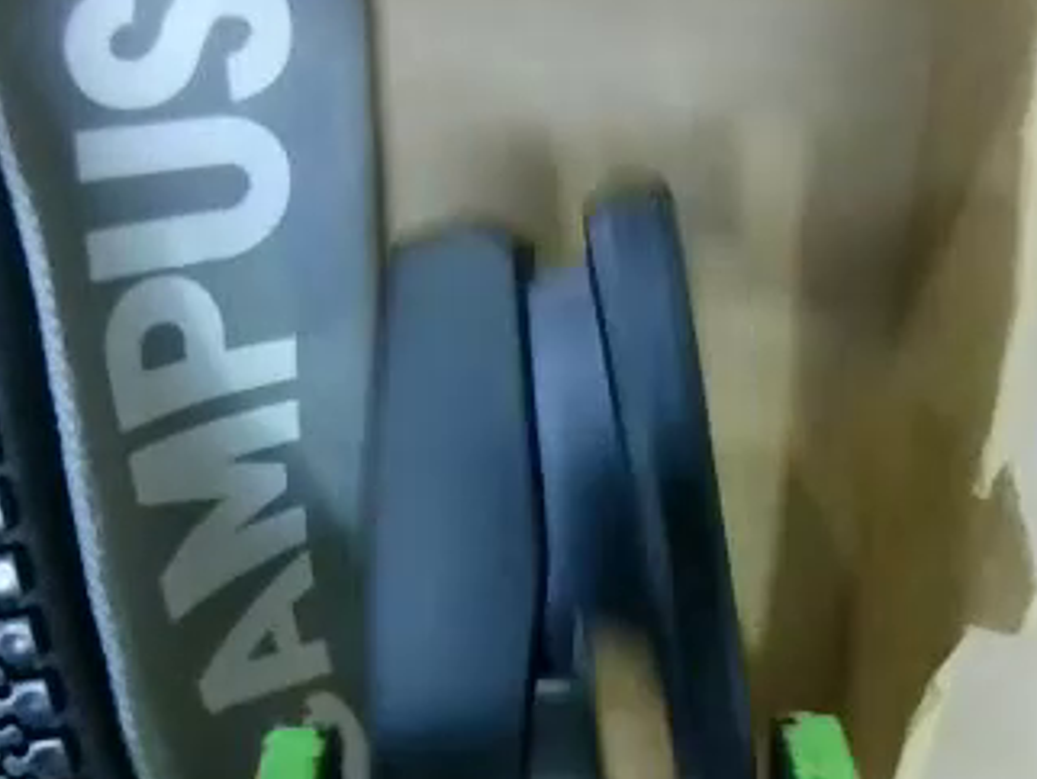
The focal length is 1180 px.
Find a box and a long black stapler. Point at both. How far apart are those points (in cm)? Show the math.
Box: at (1003, 188), depth ≈ 13.1 cm
Long black stapler: at (446, 603), depth ≈ 15.5 cm
Offset in the image plane ≈ 8.6 cm
Depth offset = 15.5 − 13.1 = 2.4 cm
Distance = √(offset in the image plane² + depth offset²) = √(8.6² + 2.4²) = 8.9 cm
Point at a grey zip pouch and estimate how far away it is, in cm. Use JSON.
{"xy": [159, 188], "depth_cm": 16.6}
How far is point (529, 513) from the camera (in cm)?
15.5
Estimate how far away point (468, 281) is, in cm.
15.6
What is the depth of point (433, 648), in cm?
15.5
